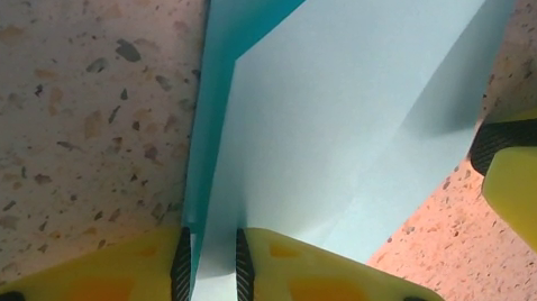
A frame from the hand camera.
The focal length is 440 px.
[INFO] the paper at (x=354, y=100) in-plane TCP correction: Right 3.3 centimetres, up 2.3 centimetres
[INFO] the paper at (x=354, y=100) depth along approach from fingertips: 2.3 centimetres
